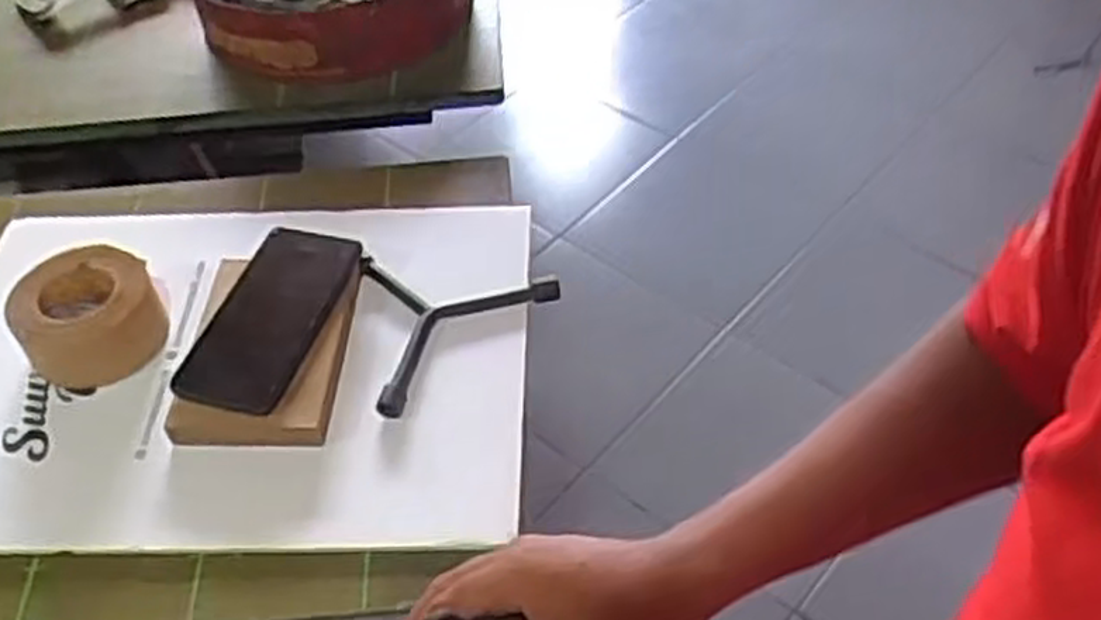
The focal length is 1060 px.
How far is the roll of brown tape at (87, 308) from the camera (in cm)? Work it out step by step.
Edge pixels: (21, 348), (155, 286)
Real span across the view ≈ 10.5 cm
Apparent span = √((155 - 21)² + (348 - 286)²) = 148 px
Distance = focal length × real span / apparent span = 1060 × 10.5 / 148 = 75.2 cm
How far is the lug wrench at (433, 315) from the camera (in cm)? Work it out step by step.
Edge pixels: (366, 276), (556, 276)
Real span across the view ≈ 13.7 cm
Apparent span = 556 - 366 = 190 px
Distance = focal length × real span / apparent span = 1060 × 13.7 / 190 = 76.4 cm
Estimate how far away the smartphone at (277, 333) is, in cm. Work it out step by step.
Edge pixels: (327, 235), (214, 408)
Real span across the view ≈ 14.3 cm
Apparent span = √((327 - 214)² + (408 - 235)²) = 207 px
Distance = focal length × real span / apparent span = 1060 × 14.3 / 207 = 73.2 cm
